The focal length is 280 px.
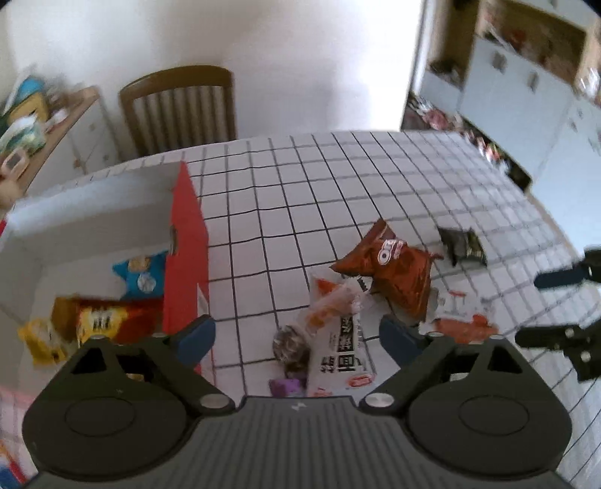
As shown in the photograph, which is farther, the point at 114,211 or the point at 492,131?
the point at 492,131

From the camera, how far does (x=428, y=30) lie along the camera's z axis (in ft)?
6.125

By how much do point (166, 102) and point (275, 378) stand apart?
100.4 cm

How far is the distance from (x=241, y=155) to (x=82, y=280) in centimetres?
29.9

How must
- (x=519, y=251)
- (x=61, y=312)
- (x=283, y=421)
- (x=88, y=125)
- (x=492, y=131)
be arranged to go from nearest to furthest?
(x=283, y=421), (x=61, y=312), (x=519, y=251), (x=88, y=125), (x=492, y=131)

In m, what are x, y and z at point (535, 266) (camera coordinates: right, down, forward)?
(0.340, 0.023, 0.294)

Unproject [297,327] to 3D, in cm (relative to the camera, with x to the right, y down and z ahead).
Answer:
(0.0, 6.1, 22.0)

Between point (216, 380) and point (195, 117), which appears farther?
point (195, 117)

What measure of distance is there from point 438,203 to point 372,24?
895 millimetres

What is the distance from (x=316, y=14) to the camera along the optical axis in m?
0.731

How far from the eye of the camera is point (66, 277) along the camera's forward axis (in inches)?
10.62

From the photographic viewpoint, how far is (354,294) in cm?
20.8

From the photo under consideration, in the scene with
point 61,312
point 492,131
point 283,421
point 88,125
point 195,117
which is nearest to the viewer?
point 283,421

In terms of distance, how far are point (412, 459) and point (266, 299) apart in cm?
23.6

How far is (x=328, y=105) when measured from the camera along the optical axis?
3.430 ft

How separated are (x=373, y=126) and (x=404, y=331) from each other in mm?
1259

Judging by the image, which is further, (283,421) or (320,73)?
(320,73)

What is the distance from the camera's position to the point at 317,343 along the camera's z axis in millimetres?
212

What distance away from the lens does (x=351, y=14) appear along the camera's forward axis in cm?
74.1

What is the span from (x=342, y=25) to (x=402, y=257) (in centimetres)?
99.3

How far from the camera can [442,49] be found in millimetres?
2026

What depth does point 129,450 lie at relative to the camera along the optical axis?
0.123ft

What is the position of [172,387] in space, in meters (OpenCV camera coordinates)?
(-0.032, 0.035, 0.062)
